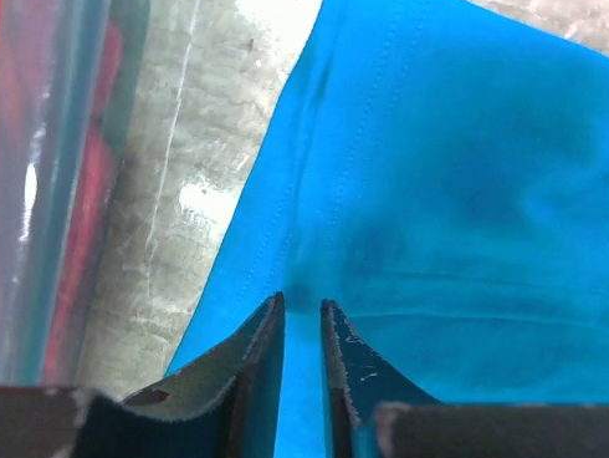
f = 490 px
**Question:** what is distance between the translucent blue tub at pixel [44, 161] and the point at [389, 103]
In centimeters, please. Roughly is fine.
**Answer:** 10 centimeters

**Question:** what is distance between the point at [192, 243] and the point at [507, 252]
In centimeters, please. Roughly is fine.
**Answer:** 11 centimeters

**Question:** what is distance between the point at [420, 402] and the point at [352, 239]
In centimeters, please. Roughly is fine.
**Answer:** 8 centimeters

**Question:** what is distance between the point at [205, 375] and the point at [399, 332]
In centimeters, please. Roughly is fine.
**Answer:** 10 centimeters

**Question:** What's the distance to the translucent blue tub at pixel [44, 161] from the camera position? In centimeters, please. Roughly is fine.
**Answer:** 8 centimeters

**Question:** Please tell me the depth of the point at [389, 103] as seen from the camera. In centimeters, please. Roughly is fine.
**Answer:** 15 centimeters

